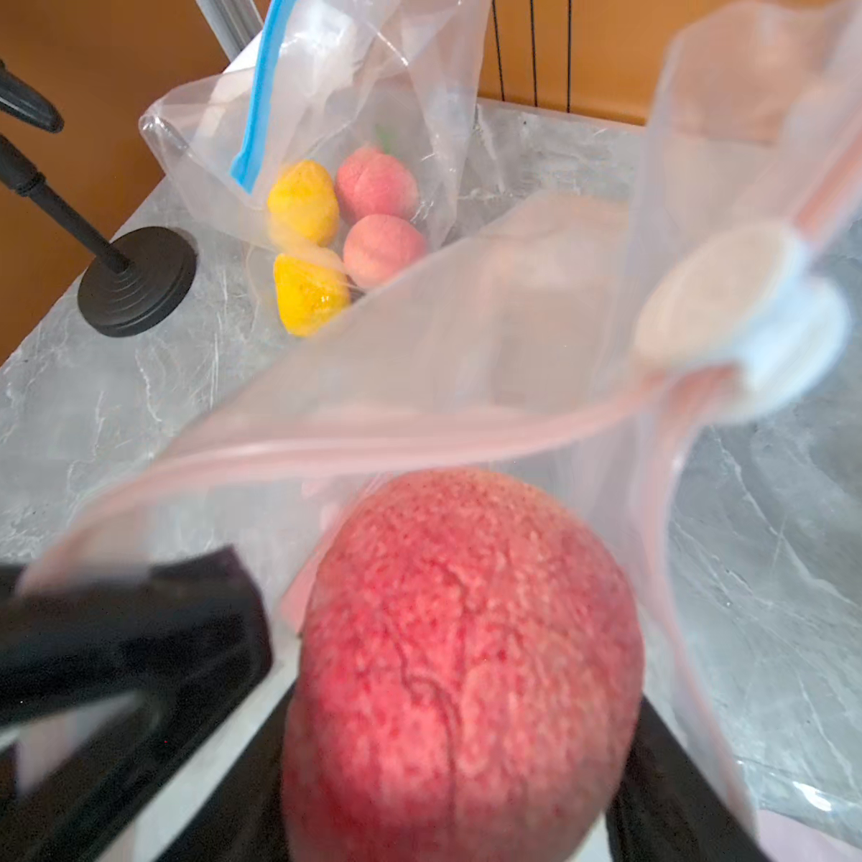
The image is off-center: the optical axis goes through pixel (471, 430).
From the gripper's fingertips, what is the position of the round pink peach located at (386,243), in meters? Axes: x right, y up, z forward.
(-0.059, 0.174, 0.268)
